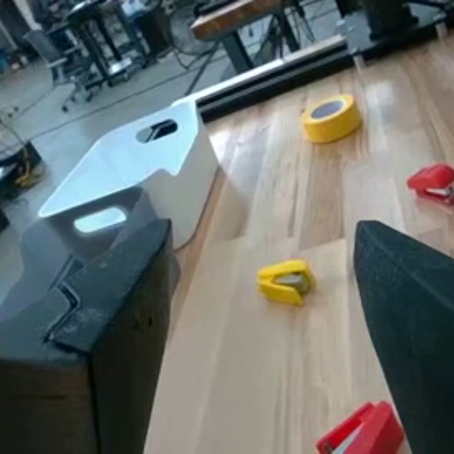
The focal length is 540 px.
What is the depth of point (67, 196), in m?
0.558
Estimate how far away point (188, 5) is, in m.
5.105
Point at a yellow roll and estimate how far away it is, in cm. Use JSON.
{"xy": [328, 120], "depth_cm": 56.2}
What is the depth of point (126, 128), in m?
0.676
